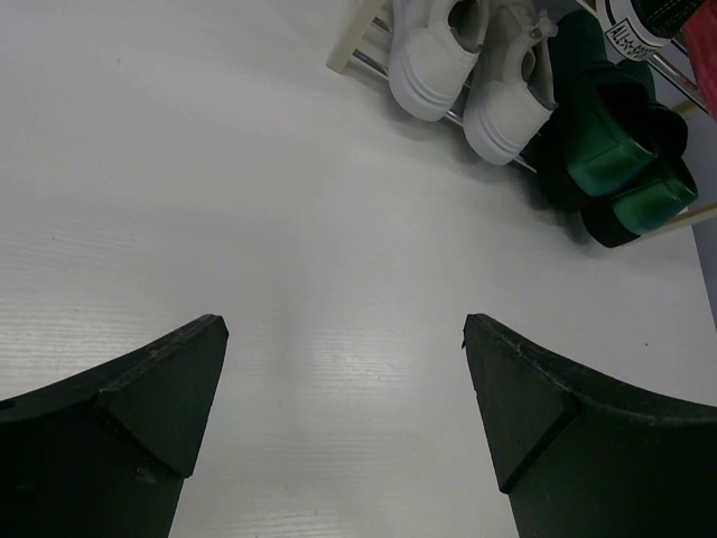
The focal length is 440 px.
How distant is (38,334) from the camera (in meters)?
0.276

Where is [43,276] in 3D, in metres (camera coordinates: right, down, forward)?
(-0.210, 0.001, 0.285)

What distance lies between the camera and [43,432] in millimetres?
66

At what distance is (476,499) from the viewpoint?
39.1 centimetres

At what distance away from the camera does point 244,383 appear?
0.326 m

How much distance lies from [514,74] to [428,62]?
0.090 metres

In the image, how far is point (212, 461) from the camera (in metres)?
0.302

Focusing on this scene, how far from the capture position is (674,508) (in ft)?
0.186

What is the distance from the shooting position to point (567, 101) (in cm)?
48.4

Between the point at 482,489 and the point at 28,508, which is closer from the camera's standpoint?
the point at 28,508

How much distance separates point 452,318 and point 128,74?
0.352 metres

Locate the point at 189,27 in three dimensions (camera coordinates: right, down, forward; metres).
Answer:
(-0.151, -0.218, 0.382)

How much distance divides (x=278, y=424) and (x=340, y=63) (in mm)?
342

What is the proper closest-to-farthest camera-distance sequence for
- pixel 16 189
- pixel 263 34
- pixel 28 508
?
pixel 28 508 → pixel 16 189 → pixel 263 34

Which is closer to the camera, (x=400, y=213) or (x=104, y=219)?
(x=104, y=219)

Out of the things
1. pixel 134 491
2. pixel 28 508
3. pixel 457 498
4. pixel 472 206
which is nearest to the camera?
pixel 28 508

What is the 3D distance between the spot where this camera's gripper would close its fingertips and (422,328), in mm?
272

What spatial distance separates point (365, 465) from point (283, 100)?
33.0cm

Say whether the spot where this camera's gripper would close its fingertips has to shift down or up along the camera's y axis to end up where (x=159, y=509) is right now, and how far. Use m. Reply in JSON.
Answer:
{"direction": "down", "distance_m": 0.039}

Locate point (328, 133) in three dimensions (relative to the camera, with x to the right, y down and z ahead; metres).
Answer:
(-0.032, -0.136, 0.421)

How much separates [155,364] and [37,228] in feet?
0.854

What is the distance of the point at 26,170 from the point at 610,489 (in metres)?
0.367

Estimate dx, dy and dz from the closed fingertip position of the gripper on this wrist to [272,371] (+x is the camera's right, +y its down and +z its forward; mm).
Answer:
(-63, 58, 188)

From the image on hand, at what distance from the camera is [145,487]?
0.096 meters

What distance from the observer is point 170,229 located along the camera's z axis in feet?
1.085

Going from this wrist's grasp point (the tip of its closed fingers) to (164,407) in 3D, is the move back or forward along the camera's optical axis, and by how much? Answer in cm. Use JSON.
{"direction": "back", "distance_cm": 4.4}

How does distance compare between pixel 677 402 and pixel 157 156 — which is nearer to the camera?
pixel 677 402
